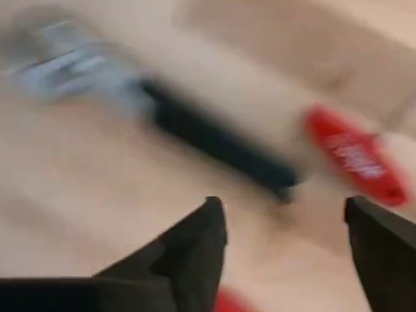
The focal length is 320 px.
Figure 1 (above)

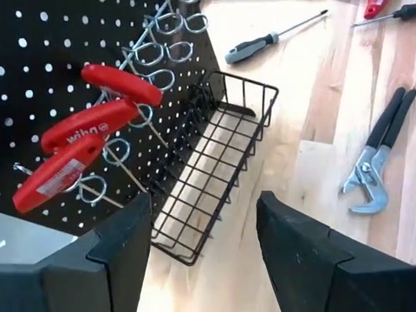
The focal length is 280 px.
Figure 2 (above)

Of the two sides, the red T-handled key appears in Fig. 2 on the left.
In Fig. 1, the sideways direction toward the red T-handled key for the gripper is right.
